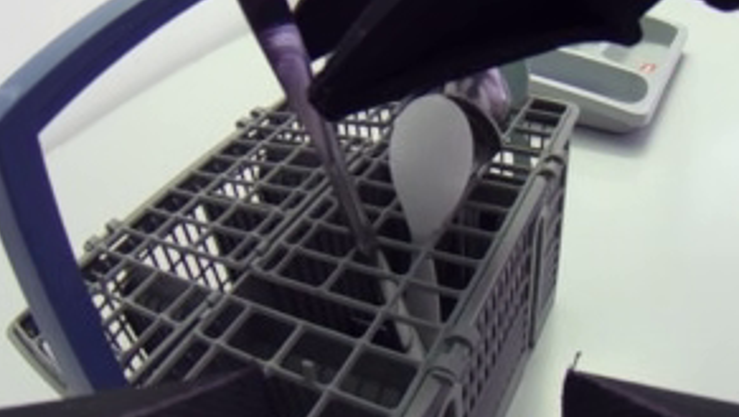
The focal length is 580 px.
Of the spot at <587, 316> and the spot at <278, 260>, which has the smaller depth?
Answer:
spot at <278, 260>
Is the spot at <725, 232> more in the foreground than the spot at <6, 191>?
Answer:
no
What is the direct line distance between the spot at <176, 341> and the spot at <102, 141> in m?
Answer:
0.499
What's the distance from my viewpoint to the spot at <102, 141> in m?
Answer:
0.591
